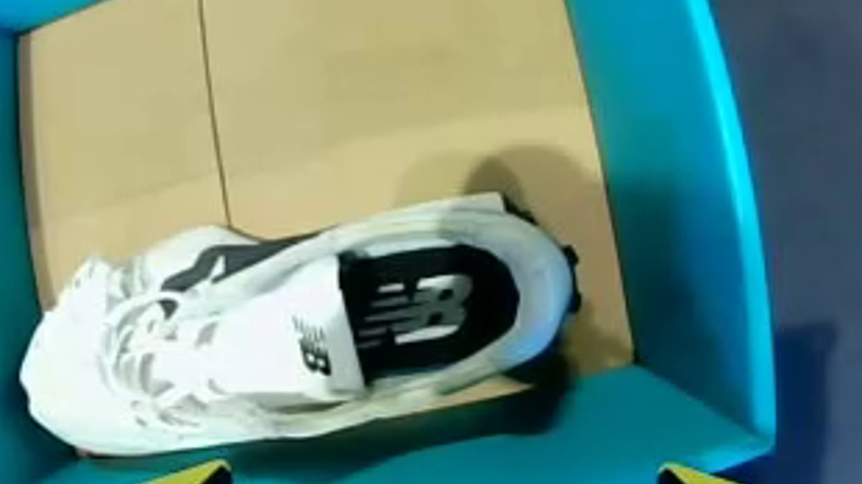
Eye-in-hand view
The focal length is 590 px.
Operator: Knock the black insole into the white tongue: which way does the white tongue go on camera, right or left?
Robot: Left
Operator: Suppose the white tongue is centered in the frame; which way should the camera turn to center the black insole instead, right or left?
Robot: Right
